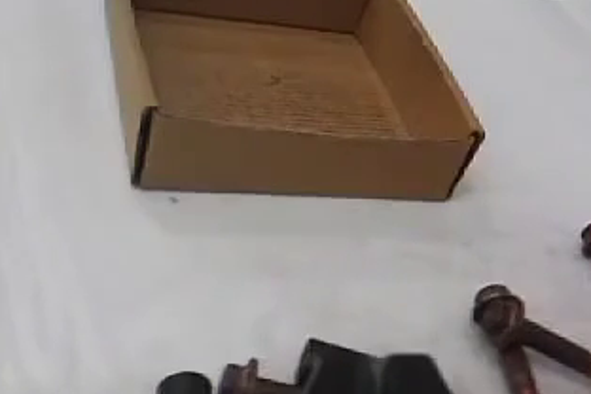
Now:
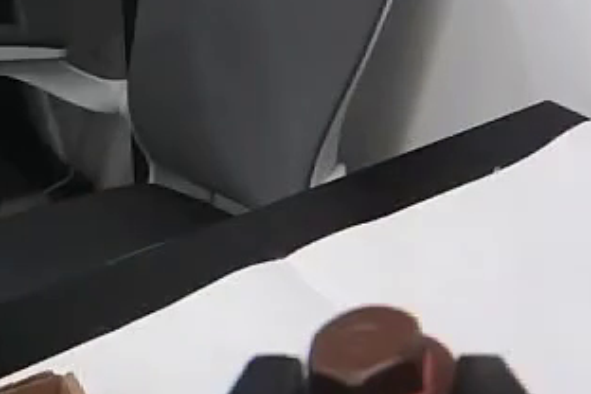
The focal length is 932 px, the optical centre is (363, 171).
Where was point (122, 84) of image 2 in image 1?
out of view
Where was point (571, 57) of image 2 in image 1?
out of view
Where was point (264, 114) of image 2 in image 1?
out of view
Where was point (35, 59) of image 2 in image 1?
out of view
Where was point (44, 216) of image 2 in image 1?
out of view
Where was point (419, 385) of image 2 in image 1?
moved
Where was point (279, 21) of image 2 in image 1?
out of view
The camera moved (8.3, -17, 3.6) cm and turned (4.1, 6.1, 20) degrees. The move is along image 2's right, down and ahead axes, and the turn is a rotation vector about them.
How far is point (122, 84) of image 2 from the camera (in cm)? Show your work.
Same point in image 1: out of view, so can't triangulate
Depth ≈ 135.3 cm
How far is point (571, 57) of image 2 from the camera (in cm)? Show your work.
Same point in image 1: out of view, so can't triangulate
Depth ≈ 90.9 cm
